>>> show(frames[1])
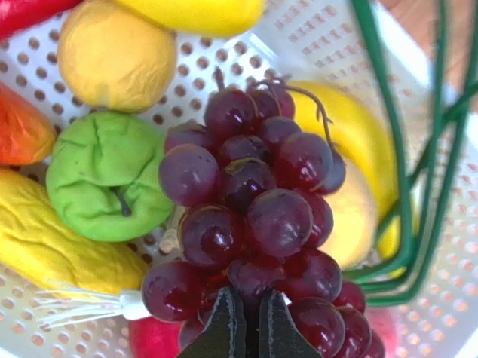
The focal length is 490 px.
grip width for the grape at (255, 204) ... 1.8 centimeters.
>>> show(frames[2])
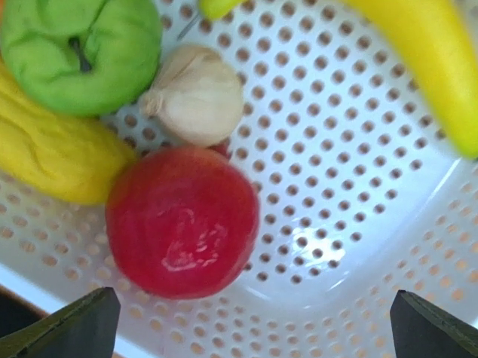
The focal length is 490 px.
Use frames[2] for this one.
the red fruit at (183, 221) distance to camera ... 21.7 centimeters.
